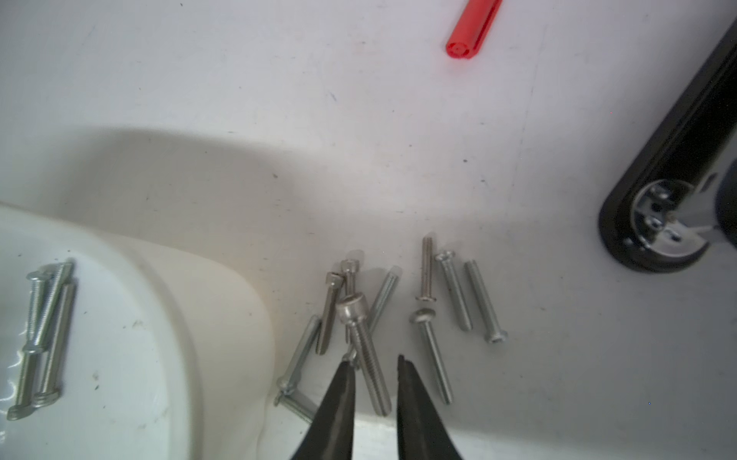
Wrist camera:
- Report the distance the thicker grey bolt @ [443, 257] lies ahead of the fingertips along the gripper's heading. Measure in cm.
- 3.5cm
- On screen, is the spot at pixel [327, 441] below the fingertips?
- Yes
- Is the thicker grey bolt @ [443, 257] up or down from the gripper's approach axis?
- Up
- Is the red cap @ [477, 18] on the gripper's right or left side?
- Right
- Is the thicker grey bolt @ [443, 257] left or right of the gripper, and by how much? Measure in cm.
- Right 3.2cm
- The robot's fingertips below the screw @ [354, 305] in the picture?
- Yes
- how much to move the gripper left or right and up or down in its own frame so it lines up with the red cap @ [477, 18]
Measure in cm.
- Right 4.8cm, up 11.6cm
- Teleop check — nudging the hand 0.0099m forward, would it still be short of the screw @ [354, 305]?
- Yes
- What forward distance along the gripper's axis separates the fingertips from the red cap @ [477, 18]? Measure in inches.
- 3.3in
